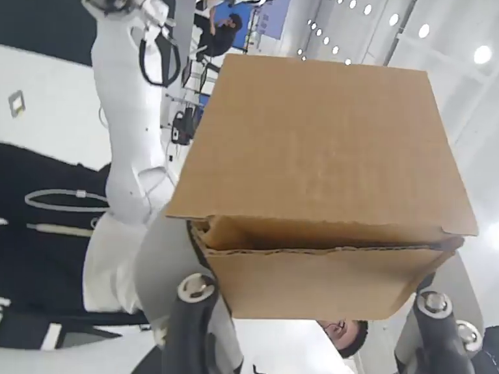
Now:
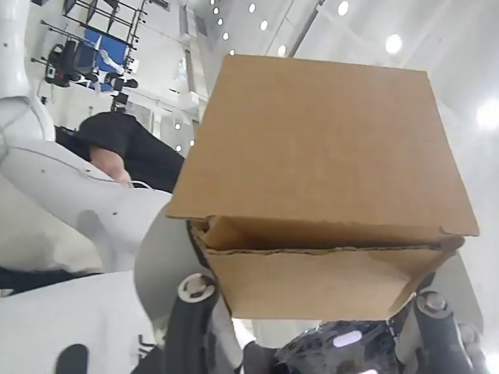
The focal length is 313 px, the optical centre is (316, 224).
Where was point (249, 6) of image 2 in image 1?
[333, 49]
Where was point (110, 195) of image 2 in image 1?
hidden
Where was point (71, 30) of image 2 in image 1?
[189, 98]
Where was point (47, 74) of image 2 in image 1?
[172, 136]
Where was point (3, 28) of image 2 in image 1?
[144, 117]
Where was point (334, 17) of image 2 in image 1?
[415, 41]
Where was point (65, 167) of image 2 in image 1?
hidden
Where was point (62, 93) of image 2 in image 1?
[184, 150]
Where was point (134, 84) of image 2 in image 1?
hidden
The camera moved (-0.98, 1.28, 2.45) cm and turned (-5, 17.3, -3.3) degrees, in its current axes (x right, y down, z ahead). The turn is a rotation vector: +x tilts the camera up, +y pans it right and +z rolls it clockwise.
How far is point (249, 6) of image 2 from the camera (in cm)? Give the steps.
Same point in image 1: (333, 49)
Lens distortion: too large to triangulate
Depth by eye ≈ 768.5 cm
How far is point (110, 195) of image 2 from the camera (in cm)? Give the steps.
Same point in image 1: hidden, so can't triangulate
Depth by eye ≈ 41.5 cm
